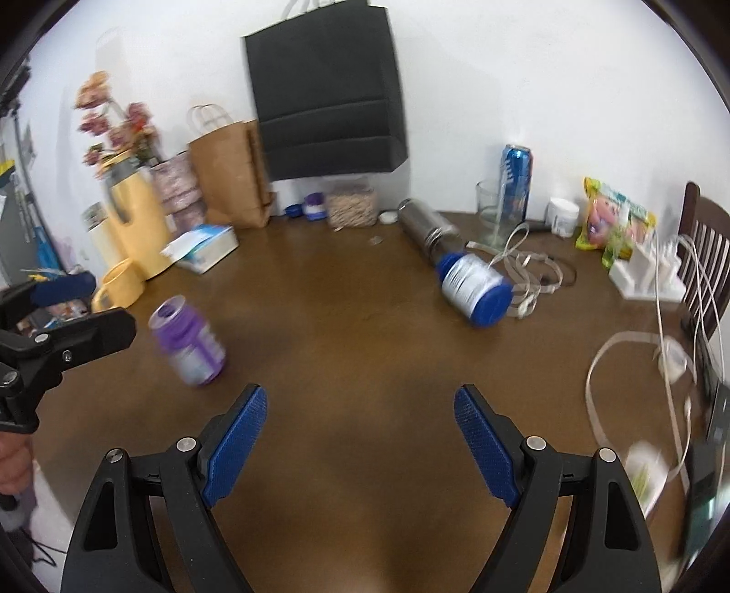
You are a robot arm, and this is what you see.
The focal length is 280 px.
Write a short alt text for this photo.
A robot gripper's view of a brown table with cans, bags, cables and other everyday items around its edges.
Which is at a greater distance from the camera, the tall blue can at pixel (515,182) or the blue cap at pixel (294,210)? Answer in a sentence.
Of the tall blue can at pixel (515,182) and the blue cap at pixel (294,210), the one with the larger depth is the blue cap.
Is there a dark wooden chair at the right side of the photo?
Yes, part of a dark wooden chair can be seen at the right.
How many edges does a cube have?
Twelve edges
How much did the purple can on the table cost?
The photo doesn't show what the purple can cost, so I can't tell.
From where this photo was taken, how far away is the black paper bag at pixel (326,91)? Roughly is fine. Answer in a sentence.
Measured from the camera, the black paper bag at pixel (326,91) is 0.35 metres away.
